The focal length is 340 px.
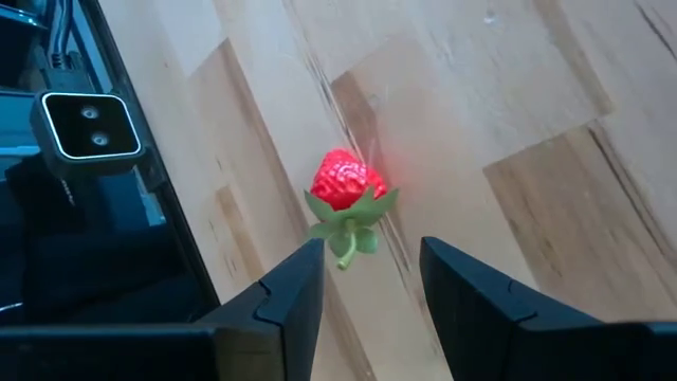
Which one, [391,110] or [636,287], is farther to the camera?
[391,110]

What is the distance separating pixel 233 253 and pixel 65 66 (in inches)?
6.30

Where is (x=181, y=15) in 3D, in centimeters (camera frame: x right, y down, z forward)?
(-9.5, -10.2, 19.8)

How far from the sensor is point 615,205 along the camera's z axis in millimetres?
109

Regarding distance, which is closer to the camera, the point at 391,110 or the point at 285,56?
the point at 391,110

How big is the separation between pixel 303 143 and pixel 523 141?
0.096m

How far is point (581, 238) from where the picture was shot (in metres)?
0.115

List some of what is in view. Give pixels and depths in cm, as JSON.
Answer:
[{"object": "red toy strawberry", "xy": [343, 182], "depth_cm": 13.3}]

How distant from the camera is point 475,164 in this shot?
129 millimetres

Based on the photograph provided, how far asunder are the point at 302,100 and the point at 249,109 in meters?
0.035

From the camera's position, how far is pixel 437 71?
0.131m

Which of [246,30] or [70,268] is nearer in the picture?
[246,30]

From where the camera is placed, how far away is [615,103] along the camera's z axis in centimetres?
10.5

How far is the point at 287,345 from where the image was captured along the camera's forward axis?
6.2 centimetres

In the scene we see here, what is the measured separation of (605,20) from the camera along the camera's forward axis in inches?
4.06

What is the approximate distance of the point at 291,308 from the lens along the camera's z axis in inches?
2.49

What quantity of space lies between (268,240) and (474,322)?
13.6 cm

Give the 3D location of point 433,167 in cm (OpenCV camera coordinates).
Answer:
(3.5, -0.9, 13.7)
